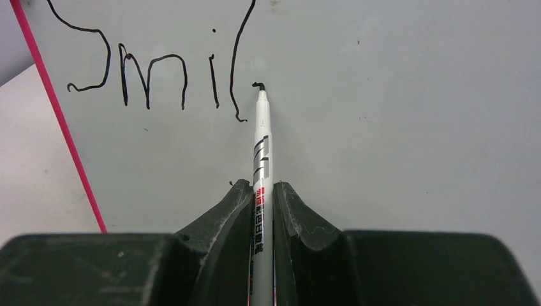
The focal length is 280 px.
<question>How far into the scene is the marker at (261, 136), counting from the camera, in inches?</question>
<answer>5.5</answer>
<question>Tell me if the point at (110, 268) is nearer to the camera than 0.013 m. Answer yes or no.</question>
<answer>No</answer>
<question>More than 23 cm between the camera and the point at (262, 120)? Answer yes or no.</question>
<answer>No</answer>
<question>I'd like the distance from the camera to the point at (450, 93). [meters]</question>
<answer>0.157</answer>
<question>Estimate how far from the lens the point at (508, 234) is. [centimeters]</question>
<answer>20.3</answer>
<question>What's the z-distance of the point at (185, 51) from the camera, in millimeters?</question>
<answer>162</answer>
